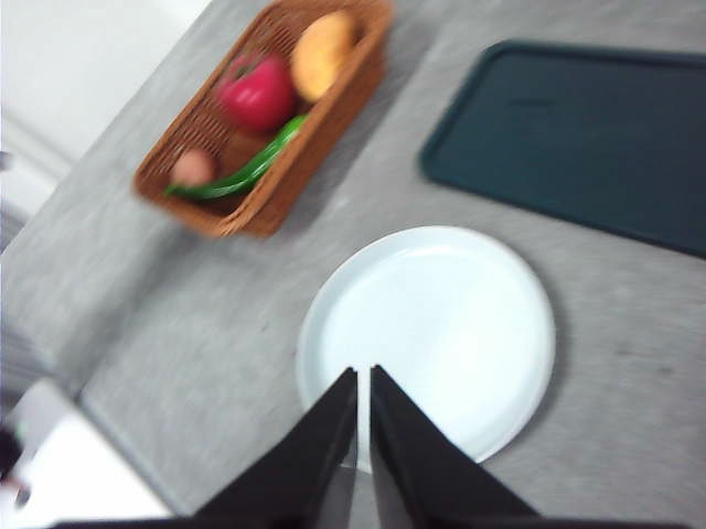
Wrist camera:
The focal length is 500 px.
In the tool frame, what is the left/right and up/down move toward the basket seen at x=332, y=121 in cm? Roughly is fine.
3cm left / 3cm up

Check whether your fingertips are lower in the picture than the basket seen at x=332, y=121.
yes

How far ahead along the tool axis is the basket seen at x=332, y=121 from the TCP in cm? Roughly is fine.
~39cm

